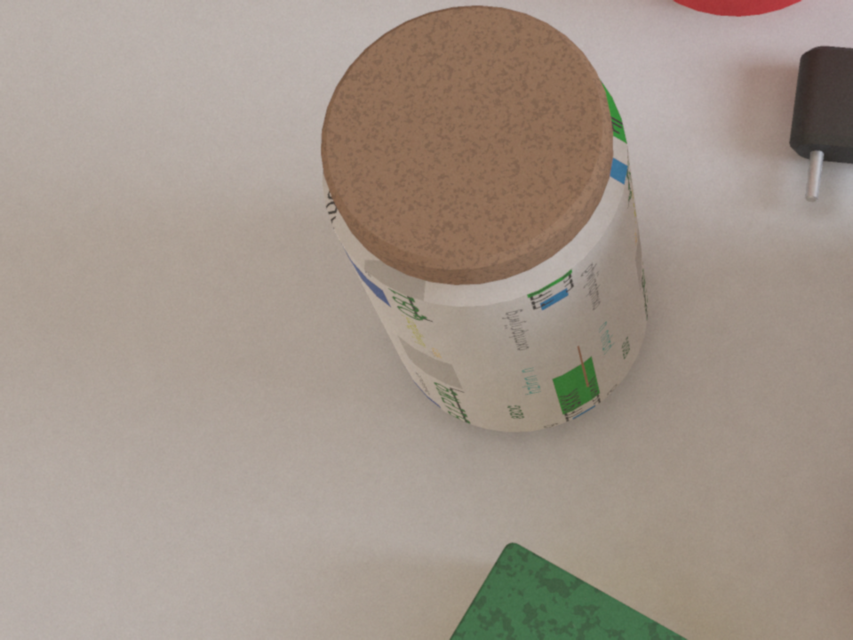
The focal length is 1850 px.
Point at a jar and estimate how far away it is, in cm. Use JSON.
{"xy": [490, 214], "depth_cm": 48.4}
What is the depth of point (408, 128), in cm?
49.7
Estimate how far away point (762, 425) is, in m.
0.597
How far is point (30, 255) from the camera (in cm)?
66.2
